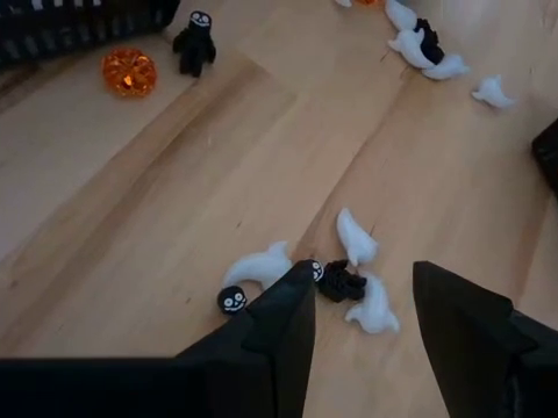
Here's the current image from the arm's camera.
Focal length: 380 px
[request] Does the orange pumpkin trinket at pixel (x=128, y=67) lie within pixel columns width / 2 to width?
[reply] no
[request] Measured horizontally, which is nearer the left border of the photo: the white ghost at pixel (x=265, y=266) or the orange pumpkin trinket?
[reply] the orange pumpkin trinket
[request] If each half of the frame held a separate inventory, which half's inventory, right or left, would be missing the Halloween decoration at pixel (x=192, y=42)?
[reply] right
